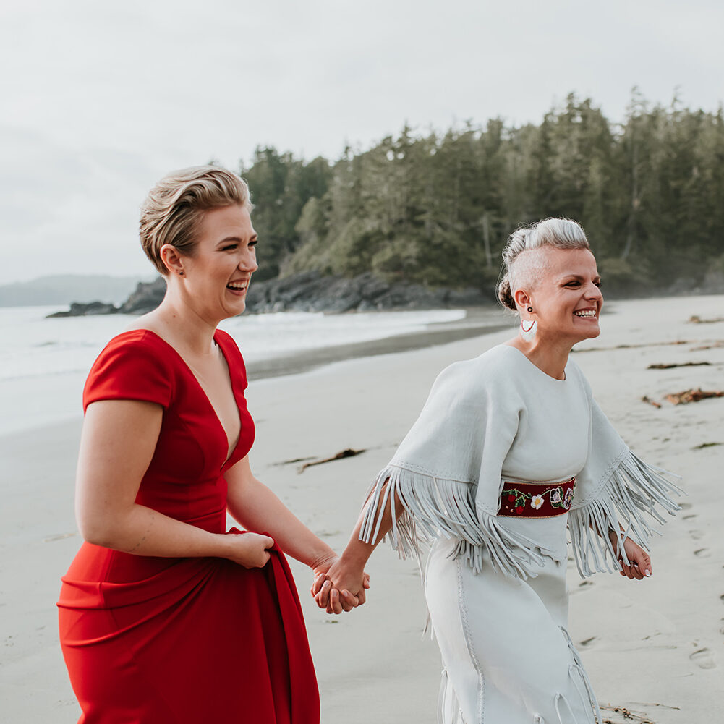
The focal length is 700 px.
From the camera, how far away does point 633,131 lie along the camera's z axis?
66.4m

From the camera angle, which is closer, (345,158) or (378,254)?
(378,254)

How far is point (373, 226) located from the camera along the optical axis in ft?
198

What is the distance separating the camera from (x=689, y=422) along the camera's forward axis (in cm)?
591

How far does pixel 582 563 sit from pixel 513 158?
214 feet

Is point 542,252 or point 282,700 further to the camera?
point 542,252

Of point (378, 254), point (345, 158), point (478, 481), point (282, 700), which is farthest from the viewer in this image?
point (345, 158)

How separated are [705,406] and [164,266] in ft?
19.1

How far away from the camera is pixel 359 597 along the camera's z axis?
7.31ft

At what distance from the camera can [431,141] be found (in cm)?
6525

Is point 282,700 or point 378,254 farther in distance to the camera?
point 378,254

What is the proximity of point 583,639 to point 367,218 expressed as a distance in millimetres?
60922

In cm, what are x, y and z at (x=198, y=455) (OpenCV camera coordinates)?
(-40, 23, 171)

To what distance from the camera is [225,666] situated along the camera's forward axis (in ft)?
5.64

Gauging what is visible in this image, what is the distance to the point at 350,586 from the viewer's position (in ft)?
7.29

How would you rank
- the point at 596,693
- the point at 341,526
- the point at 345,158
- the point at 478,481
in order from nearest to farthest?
1. the point at 478,481
2. the point at 596,693
3. the point at 341,526
4. the point at 345,158

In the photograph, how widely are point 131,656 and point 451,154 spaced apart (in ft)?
207

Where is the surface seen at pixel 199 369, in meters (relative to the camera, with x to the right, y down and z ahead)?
(-0.43, 0.02, 1.85)

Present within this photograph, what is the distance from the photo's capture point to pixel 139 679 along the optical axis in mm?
1617

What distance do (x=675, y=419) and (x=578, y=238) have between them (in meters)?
4.47

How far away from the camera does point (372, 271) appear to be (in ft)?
187

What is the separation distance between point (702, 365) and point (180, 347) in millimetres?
8394

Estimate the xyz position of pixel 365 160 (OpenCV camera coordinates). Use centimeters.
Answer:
(35, -1933, 6681)
